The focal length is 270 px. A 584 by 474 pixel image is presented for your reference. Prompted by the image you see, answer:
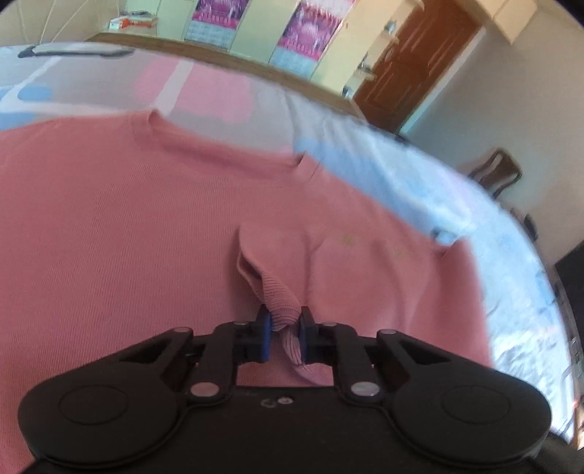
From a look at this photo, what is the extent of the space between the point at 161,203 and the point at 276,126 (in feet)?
0.576

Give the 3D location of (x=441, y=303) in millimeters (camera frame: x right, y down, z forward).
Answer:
(144, 52, 219)

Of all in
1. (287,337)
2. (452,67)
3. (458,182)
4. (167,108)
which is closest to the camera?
(287,337)

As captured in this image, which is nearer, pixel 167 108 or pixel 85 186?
pixel 85 186

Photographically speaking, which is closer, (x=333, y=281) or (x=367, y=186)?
(x=333, y=281)

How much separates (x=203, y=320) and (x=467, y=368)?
0.118 m

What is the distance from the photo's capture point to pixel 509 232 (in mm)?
487

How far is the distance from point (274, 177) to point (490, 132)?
2916 millimetres

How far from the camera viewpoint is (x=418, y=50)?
6.852ft

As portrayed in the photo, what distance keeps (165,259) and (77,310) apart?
5.7cm

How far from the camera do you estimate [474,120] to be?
2.140 meters

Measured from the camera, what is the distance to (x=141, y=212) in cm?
14.8

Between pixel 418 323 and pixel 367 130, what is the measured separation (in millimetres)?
319

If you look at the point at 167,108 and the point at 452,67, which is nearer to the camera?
the point at 167,108

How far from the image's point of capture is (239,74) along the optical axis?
12.98 inches

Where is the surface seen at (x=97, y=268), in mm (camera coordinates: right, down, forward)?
(-101, 11, 118)

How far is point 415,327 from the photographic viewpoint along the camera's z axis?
7.60 inches

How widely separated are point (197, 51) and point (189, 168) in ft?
5.124

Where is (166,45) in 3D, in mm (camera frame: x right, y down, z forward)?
(-705, -1198, 1143)

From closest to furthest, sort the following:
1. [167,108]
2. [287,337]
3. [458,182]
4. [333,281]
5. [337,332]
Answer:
[337,332], [287,337], [333,281], [167,108], [458,182]

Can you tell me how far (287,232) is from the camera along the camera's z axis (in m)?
0.187

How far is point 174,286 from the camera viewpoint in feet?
0.437

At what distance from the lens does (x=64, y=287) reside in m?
0.104
